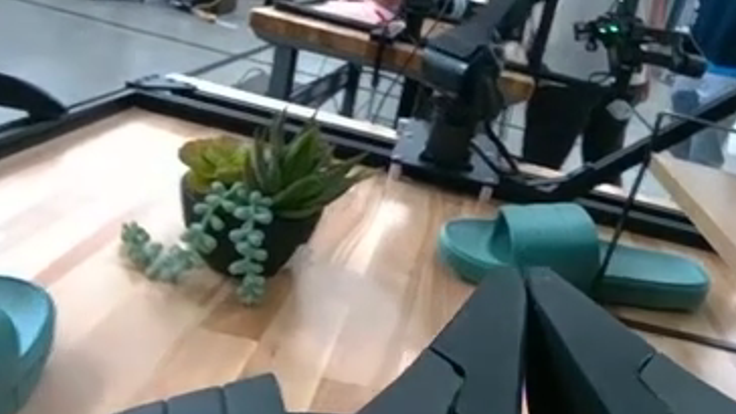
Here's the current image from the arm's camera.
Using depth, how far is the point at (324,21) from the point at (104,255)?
154.2 cm

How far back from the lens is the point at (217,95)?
87.4 cm

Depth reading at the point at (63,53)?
428.4 cm

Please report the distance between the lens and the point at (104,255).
49.3 cm

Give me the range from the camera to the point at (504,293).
9.1 cm

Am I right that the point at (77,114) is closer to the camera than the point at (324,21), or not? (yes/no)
yes

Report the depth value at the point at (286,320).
45.9 cm

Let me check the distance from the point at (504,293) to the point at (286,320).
38.0 cm

